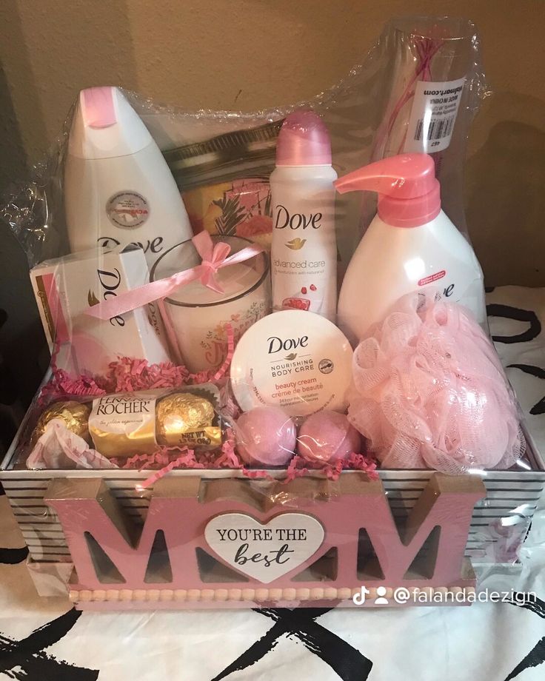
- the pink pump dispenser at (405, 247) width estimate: 8 centimetres
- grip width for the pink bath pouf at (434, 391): 12 centimetres
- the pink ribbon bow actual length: 14 centimetres
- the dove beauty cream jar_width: 9 centimetres
